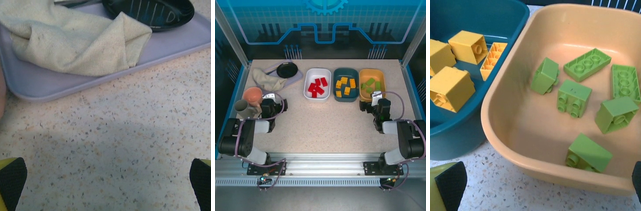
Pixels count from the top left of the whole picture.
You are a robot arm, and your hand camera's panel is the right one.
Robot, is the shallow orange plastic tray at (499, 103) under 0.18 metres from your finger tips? yes
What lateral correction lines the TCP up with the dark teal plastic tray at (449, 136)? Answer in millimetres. Maybe 72 millimetres to the left.
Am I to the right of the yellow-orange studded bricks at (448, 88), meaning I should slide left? yes
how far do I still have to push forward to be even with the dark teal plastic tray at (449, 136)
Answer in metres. Still 0.033 metres.
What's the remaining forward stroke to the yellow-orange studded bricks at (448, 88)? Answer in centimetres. About 10.2 centimetres, forward only.
